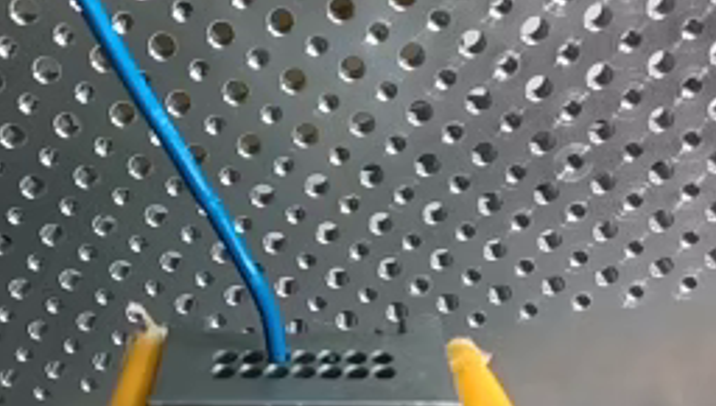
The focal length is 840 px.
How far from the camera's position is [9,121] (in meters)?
0.285

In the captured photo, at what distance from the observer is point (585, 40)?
28.6 centimetres

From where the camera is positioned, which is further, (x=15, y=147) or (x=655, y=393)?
(x=655, y=393)

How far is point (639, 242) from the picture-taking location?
0.324 meters

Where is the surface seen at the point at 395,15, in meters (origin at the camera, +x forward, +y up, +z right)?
(0.278, 0.061, 0.012)

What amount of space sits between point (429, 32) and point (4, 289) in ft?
0.610

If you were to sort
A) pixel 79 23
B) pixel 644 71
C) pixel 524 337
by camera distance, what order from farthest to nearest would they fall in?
1. pixel 524 337
2. pixel 644 71
3. pixel 79 23

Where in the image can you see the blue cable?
[160, 119]

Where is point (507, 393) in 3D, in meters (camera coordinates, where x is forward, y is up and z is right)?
(0.353, -0.079, 0.062)

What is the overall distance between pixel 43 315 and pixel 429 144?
6.44 inches

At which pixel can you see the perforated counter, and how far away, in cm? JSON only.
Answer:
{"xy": [605, 91], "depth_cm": 29.5}

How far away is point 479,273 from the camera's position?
1.067ft

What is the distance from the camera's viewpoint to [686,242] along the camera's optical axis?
1.067 feet

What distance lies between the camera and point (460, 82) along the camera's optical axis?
290 millimetres

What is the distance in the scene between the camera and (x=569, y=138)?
30.2 centimetres

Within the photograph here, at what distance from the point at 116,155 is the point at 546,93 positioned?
151mm

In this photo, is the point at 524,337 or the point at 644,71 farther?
the point at 524,337

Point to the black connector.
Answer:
(300, 399)

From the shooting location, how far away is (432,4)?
277mm

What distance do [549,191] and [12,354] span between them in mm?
220
